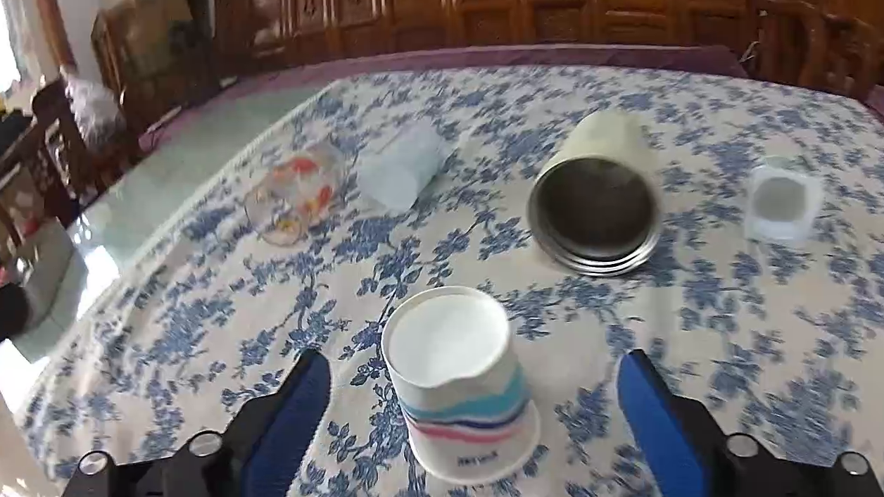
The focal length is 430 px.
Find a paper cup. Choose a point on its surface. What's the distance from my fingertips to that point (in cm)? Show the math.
Where the fingertips would meet: pixel (477, 363), depth ≈ 12.9 cm
Paper cup: pixel (455, 371), depth ≈ 15.8 cm
Forward = object depth - fingertip depth = 15.8 - 12.9 = 2.9 cm
Right of the fingertips ≈ -0.8 cm
Down from the fingertips ≈ 1.2 cm
Straight-line distance = √(forward² + right² + down²) = √(2.9² + (-0.8)² + 1.2²) = 3.2 cm
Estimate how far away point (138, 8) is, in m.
1.261
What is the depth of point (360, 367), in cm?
26.7
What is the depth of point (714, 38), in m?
1.041
